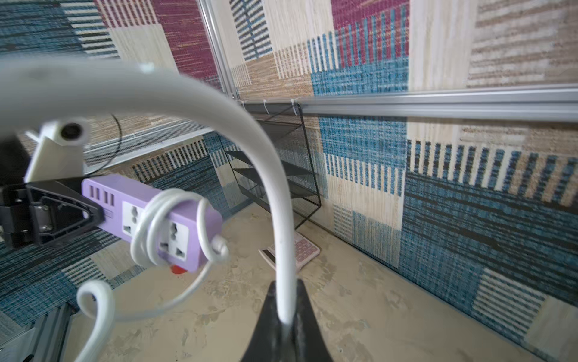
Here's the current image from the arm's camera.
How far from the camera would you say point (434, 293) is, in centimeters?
45.5 centimeters

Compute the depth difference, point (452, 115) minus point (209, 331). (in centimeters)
-19.8 centimeters

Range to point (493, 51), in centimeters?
24.5 centimeters

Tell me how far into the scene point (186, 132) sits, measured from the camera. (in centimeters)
70.8 centimeters

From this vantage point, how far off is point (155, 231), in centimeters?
19.0 centimeters

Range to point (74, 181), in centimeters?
25.3 centimeters

